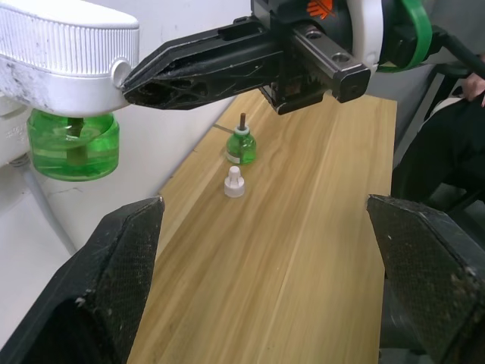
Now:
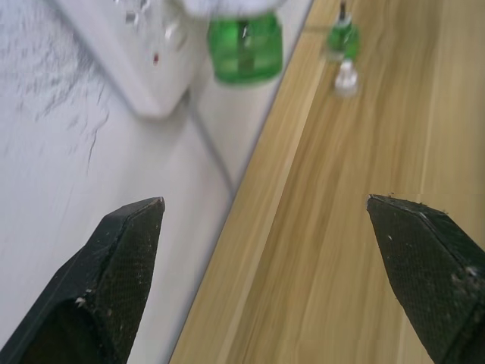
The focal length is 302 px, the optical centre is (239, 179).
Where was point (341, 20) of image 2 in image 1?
[240, 129]
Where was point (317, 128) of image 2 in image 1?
[196, 223]
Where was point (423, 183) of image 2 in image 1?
[279, 303]
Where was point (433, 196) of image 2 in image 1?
[285, 318]
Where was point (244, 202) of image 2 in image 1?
hidden
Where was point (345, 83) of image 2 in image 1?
[233, 185]
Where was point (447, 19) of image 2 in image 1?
[330, 152]
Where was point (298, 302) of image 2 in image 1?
out of view
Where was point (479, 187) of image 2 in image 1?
[325, 316]
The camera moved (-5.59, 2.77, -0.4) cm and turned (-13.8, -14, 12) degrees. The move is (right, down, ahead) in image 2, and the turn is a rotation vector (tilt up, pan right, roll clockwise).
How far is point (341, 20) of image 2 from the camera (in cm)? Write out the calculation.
Same point in image 1: (240, 129)
Lens distortion: small
Corrected for the turn = (240, 129) rotated by (13.8, 14, -12) degrees = (298, 40)
Parallax in x = 298 - 341 = -43 px
Pixels from centre = 298 - 239 = 59 px
Depth = (focal length * move right - pixels from centre * move ahead) / parallax = (302 * (-5.59) - 59 * (-0.4)) / (-43) = (-1688.18 - (-23.6)) / (-43) = -1664.58 / (-43) = 38.7 cm
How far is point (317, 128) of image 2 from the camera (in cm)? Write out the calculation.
Same point in image 1: (196, 223)
Lens distortion: small
Corrected for the turn = (196, 223) rotated by (13.8, 14, -12) degrees = (272, 150)
Parallax in x = 272 - 317 = -45 px
Pixels from centre = 272 - 239 = 33 px
Depth = (focal length * move right - pixels from centre * move ahead) / parallax = (302 * (-5.59) - 33 * (-0.4)) / (-45) = (-1688.18 - (-13.2)) / (-45) = -1674.98 / (-45) = 37.2 cm
